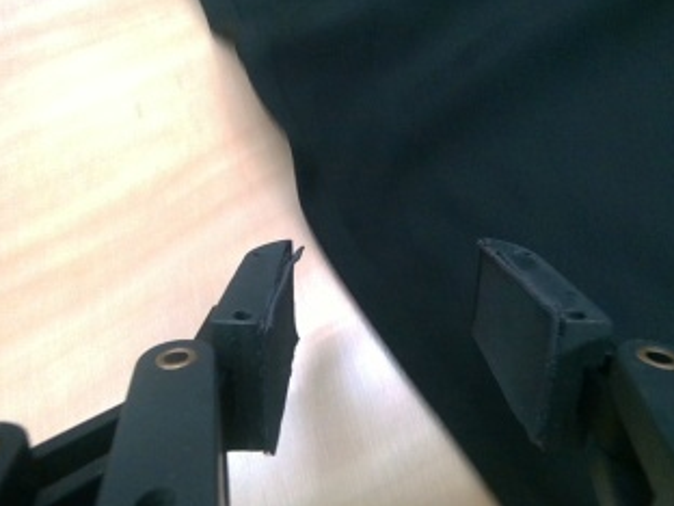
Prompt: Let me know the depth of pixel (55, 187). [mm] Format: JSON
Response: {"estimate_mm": 166}

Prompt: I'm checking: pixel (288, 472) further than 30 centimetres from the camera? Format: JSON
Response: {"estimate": false}

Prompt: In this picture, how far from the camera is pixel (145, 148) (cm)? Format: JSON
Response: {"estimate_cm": 17.1}

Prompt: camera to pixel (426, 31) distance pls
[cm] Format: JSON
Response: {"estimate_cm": 18.2}

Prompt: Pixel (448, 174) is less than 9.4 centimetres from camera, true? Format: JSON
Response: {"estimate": false}

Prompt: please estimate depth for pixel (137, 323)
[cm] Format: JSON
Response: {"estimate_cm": 14.2}

